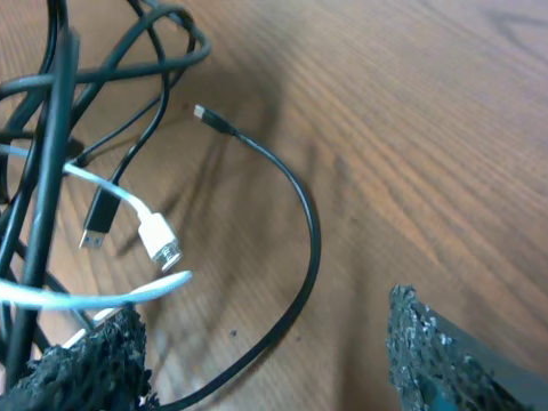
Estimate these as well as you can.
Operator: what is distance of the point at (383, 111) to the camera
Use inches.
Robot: 11.7 inches
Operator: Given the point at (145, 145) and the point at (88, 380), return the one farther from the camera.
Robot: the point at (145, 145)
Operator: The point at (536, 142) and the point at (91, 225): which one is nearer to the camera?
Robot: the point at (91, 225)
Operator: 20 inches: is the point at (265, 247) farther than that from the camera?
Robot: no
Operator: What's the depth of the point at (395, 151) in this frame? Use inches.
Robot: 10.7 inches
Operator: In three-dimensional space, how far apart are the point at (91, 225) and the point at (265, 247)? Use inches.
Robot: 4.3 inches
